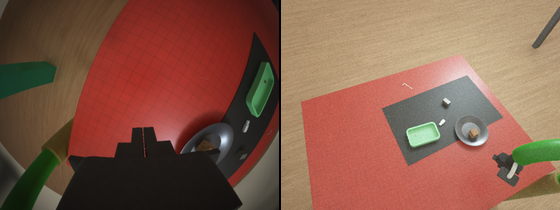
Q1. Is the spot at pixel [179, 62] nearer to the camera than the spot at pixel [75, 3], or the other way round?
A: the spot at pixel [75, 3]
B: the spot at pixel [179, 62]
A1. B

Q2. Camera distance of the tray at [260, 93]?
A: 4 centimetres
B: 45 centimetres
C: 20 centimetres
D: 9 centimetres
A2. C

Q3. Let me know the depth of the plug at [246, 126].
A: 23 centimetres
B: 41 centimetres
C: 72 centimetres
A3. A

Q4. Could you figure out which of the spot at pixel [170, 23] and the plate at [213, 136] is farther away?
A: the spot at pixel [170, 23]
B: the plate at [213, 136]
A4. B

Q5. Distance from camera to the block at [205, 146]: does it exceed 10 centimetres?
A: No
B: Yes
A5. B

